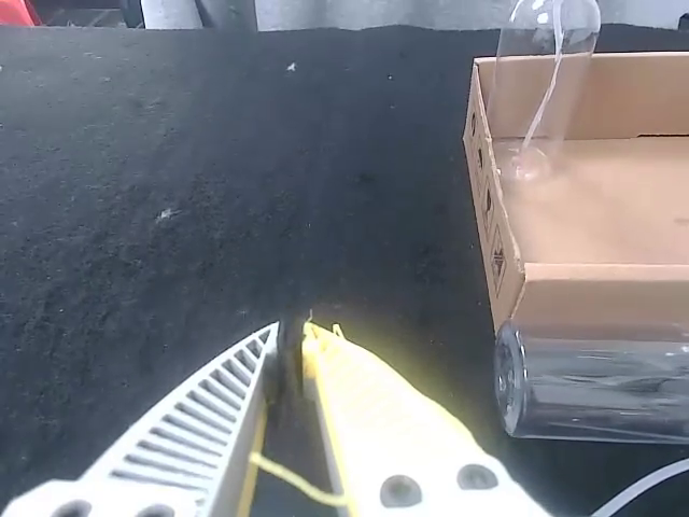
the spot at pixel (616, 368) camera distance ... 168 mm.
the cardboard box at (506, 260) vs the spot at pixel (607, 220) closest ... The cardboard box at (506, 260).
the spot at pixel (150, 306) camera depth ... 244 mm.
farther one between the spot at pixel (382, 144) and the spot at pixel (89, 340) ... The spot at pixel (382, 144).
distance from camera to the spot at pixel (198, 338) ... 229 mm.
